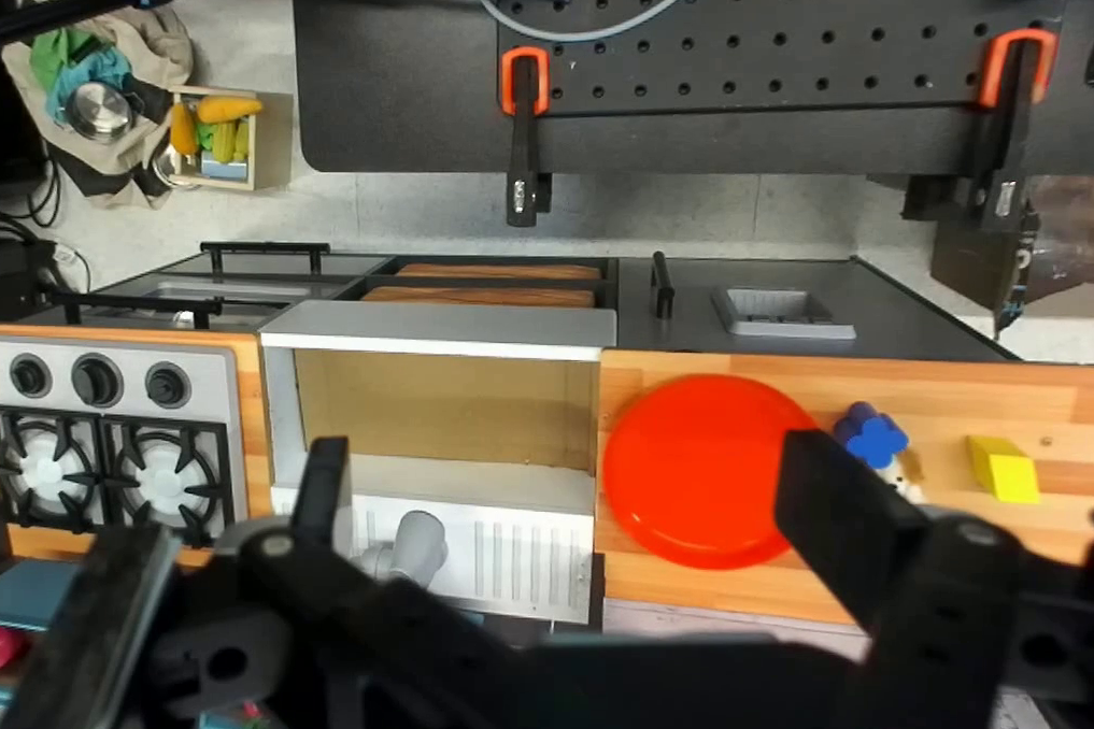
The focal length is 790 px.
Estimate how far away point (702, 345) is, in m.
0.713
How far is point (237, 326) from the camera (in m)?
0.865
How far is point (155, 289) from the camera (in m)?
1.151
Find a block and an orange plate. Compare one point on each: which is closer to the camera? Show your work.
Block: at (1005, 469), depth ≈ 60.1 cm
Orange plate: at (694, 447), depth ≈ 70.0 cm
Depths: 60.1 < 70.0
Answer: block
